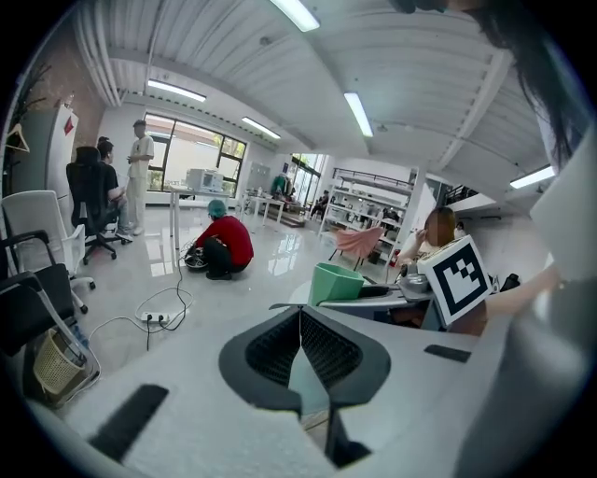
the point at (265,268) vs the cup seen at (335,281) farther: the point at (265,268)
viewer distance to the point at (172,271): 112 centimeters
depth difference (the point at (356,205) farther than the point at (237,264)): 220 centimeters
nearest to cam (the point at (197,203)|the point at (220,157)): the point at (197,203)
point-to-point distance the point at (356,205)–the cup seen at (335,281): 374 centimeters
the point at (343,133) camera range: 290 centimeters
the point at (172,271) to the point at (237,264) dist: 71 centimeters
